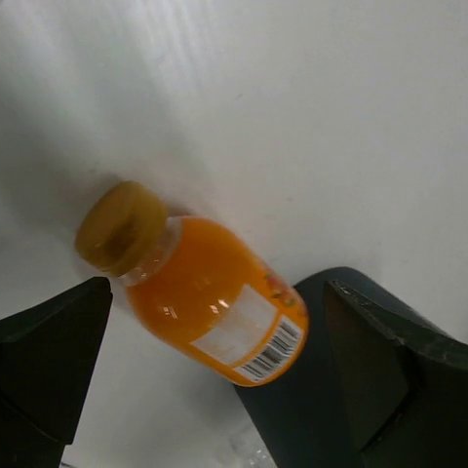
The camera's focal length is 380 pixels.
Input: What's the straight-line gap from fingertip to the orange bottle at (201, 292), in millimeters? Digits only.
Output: 14
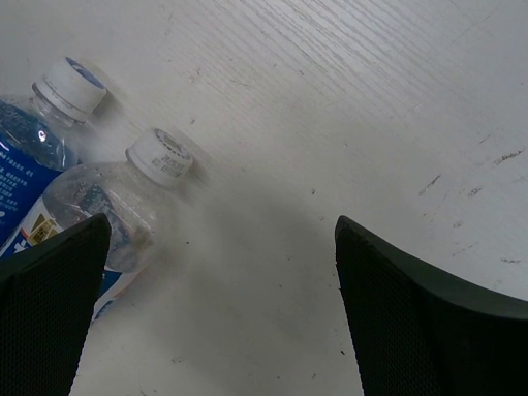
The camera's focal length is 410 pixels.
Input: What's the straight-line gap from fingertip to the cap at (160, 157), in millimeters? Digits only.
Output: 63
